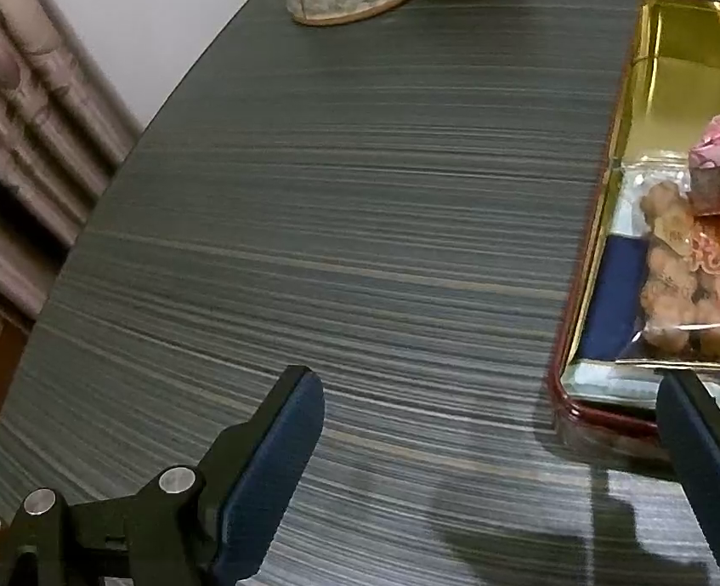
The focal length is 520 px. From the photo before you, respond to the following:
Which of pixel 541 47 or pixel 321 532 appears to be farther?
pixel 541 47

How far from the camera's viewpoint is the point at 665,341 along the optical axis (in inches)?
5.48

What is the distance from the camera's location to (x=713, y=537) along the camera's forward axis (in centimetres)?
6.9

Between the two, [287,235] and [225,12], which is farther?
[225,12]

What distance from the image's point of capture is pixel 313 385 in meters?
0.11

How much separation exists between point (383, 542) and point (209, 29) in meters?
0.69

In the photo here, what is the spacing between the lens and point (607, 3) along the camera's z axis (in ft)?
0.96

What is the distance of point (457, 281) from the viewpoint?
22.9 cm

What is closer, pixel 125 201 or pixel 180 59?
pixel 125 201

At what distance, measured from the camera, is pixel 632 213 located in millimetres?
183

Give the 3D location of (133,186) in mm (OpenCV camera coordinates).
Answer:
(-170, -71, 356)

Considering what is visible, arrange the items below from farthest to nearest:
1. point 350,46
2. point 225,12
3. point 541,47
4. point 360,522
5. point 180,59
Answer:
point 180,59 → point 225,12 → point 350,46 → point 541,47 → point 360,522

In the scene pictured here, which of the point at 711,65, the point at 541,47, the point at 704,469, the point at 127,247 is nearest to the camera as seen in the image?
the point at 704,469

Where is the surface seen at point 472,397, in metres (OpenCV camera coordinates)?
(0.043, 0.042, 0.201)

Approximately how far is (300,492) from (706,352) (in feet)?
0.53

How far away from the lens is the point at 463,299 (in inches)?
8.81

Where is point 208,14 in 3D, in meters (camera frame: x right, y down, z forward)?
(-0.228, -0.365, 0.626)

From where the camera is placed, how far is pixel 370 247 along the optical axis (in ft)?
0.84

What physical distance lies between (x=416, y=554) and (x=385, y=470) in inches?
1.42

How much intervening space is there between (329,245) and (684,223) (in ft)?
0.56

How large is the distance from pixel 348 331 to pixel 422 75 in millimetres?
177

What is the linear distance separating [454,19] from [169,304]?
0.883 feet

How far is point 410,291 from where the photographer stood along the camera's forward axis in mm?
236
